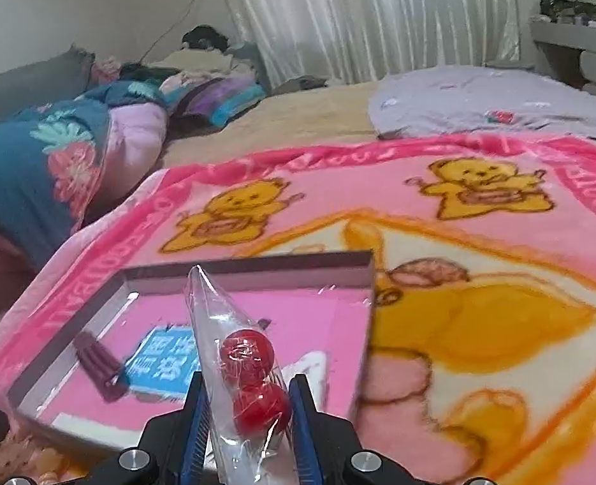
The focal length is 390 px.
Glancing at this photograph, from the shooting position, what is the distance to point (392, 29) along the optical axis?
2.316m

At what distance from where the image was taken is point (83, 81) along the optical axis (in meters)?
1.769

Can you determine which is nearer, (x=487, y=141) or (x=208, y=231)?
(x=208, y=231)

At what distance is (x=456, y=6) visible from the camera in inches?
85.13

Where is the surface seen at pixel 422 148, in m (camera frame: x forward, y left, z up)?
(0.645, -0.219, 0.166)

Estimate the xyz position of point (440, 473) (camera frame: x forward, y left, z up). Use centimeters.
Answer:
(19.1, -8.9, -13.1)

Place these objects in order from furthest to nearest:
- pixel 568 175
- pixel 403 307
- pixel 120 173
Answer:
1. pixel 120 173
2. pixel 568 175
3. pixel 403 307

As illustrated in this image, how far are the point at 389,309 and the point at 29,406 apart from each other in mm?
350

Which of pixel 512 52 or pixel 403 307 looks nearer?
pixel 403 307

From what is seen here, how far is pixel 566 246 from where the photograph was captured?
346mm

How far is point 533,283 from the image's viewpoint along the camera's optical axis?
0.313 metres

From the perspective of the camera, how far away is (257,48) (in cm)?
249.4

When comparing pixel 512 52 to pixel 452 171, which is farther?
pixel 512 52

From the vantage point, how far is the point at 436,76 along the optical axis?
4.507ft

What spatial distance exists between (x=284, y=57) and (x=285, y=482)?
9.274ft

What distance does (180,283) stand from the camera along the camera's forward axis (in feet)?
1.389

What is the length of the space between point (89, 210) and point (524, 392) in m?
0.764

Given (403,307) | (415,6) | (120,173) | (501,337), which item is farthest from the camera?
(415,6)

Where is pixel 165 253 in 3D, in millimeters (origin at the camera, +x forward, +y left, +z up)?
(527, 185, -14)

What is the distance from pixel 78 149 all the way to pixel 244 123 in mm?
733

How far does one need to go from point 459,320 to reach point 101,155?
2.149 feet

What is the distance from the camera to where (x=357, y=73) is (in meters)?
2.519

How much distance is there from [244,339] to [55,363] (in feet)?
1.061
